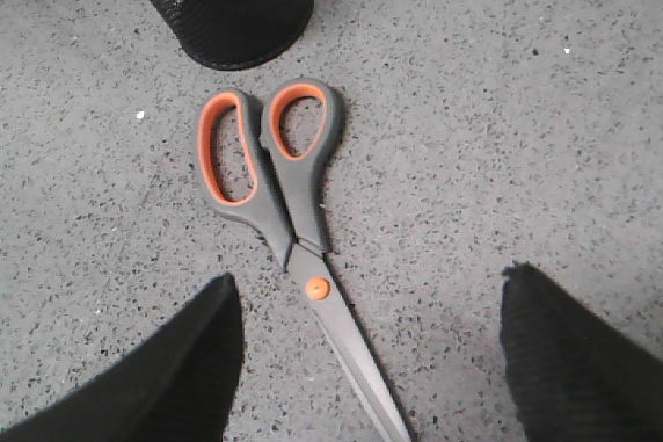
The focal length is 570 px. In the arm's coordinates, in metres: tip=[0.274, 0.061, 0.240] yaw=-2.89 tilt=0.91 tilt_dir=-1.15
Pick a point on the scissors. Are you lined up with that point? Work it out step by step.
Scissors: at (282, 205)
Spot straight below the gripper: (449, 398)
Gap right in the picture ≈ -0.069 m
Gap up in the picture ≈ 0.086 m
Picture right, in the arm's axes = (cos(yaw), sin(yaw)) = (cos(-2.89), sin(-2.89)) = (-0.969, -0.249)
Picture up, in the arm's axes = (-sin(yaw), cos(yaw)) = (0.249, -0.969)
Move = gap right · picture right + gap up · picture up = -0.069 · (-0.969, -0.249) + 0.086 · (0.249, -0.969) = (0.088, -0.066) m
Goal = tip + move = (0.274, 0.061) + (0.088, -0.066) = (0.362, -0.005) m
Length of the move = √(0.088² + (-0.066)²) = 0.110 m
Lined up (within 0.02 m)? 0.110 ≥ 0.02, so no
